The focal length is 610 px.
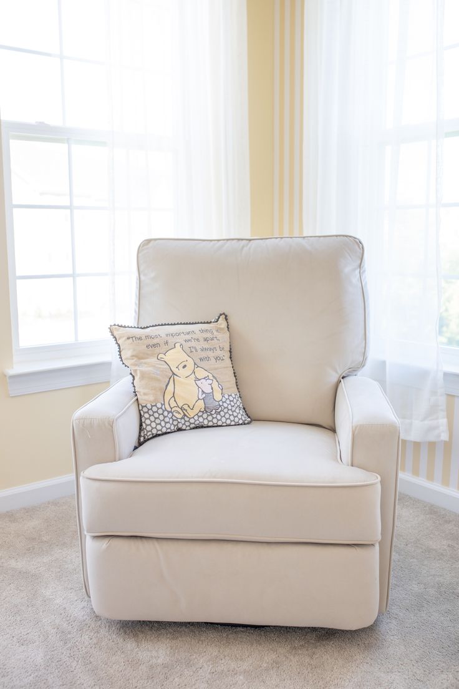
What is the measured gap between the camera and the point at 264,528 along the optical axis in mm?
1508

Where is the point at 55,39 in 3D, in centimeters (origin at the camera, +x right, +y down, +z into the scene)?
(-69, -121, 241)

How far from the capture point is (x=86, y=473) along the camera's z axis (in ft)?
5.17

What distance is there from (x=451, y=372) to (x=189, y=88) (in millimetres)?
1610

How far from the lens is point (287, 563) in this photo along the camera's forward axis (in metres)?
1.52

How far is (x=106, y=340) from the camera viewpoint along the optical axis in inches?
106

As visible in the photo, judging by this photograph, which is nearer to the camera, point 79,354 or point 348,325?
point 348,325

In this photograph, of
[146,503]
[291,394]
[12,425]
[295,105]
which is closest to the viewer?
[146,503]

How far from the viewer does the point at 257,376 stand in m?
2.07

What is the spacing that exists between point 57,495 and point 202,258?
119cm

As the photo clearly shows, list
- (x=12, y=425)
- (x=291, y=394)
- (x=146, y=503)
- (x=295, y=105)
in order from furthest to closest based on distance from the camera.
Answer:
(x=295, y=105) > (x=12, y=425) > (x=291, y=394) > (x=146, y=503)

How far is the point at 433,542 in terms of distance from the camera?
2131mm

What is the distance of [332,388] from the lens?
2012mm

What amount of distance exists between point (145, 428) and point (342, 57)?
175 centimetres

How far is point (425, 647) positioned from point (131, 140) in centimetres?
210

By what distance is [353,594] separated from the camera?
1.52m

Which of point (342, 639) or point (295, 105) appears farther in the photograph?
point (295, 105)

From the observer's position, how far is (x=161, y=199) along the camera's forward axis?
2.64m

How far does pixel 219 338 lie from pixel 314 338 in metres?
0.32

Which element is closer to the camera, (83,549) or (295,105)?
(83,549)

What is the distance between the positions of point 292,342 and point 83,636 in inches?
42.9

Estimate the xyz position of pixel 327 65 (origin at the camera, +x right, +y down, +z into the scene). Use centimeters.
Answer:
(42, -119, 258)

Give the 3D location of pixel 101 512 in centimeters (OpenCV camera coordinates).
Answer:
(-33, 43, 155)
